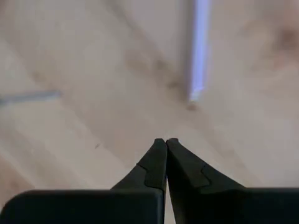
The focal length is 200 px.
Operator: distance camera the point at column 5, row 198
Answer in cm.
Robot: 20.9 cm
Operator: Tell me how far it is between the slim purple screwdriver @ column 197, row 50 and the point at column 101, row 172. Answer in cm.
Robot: 14.7 cm
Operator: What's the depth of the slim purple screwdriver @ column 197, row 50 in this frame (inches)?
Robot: 6.8 in
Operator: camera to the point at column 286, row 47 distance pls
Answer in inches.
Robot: 6.7 in
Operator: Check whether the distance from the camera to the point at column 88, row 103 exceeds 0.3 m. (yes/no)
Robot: no
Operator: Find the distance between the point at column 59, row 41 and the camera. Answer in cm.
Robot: 17.7 cm
